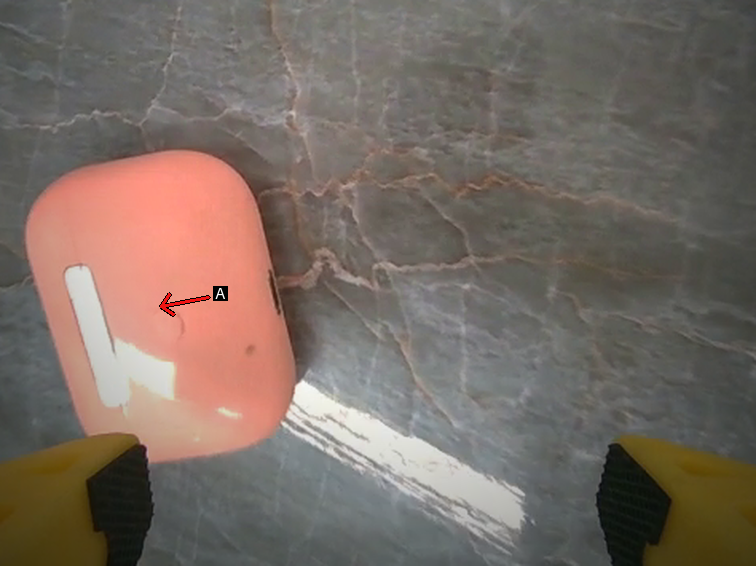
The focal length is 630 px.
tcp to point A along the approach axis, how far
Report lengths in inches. Looks like 1.0 inches.
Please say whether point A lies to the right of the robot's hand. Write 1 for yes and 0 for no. 0
